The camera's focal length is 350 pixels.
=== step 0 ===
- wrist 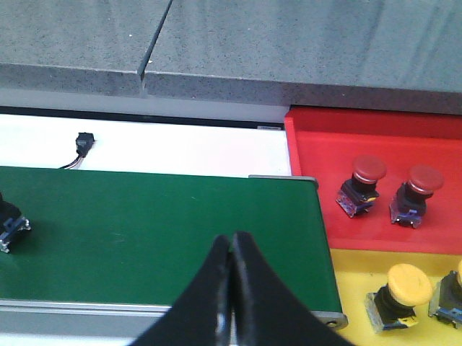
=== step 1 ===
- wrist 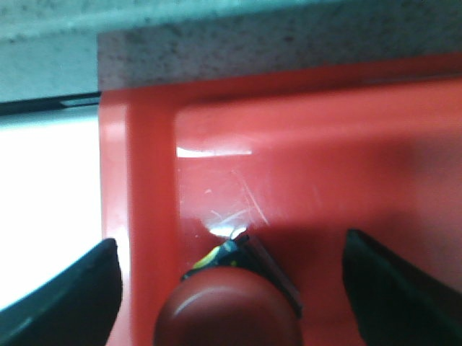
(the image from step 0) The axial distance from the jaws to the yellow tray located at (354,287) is 21.8 cm.
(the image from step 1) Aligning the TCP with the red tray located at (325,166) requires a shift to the right.
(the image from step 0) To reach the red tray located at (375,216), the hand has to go right.
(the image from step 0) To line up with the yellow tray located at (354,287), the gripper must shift right.
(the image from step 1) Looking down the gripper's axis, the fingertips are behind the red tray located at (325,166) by 4.7 cm.
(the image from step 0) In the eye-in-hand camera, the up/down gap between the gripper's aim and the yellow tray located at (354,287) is 18.9 cm down.
